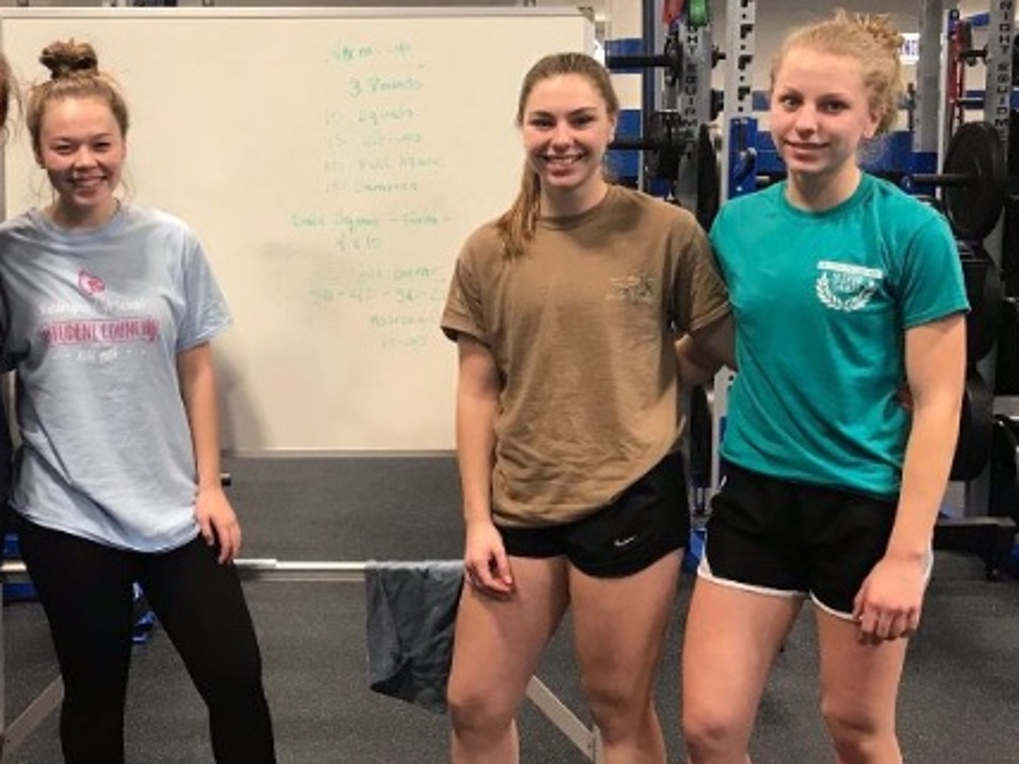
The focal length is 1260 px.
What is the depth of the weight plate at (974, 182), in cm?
396.7
